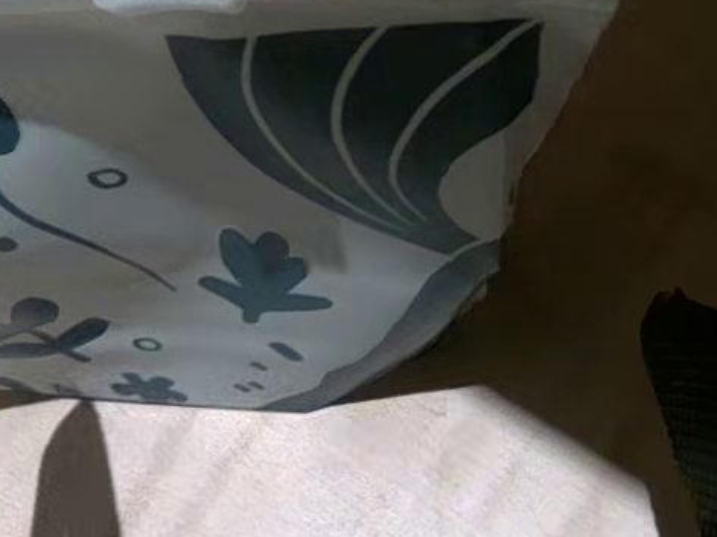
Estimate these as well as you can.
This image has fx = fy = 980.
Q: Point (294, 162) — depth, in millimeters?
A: 106
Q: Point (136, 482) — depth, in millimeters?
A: 163
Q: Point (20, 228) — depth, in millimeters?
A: 117
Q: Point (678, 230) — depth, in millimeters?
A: 174
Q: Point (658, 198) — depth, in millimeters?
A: 176
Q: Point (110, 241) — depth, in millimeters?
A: 119
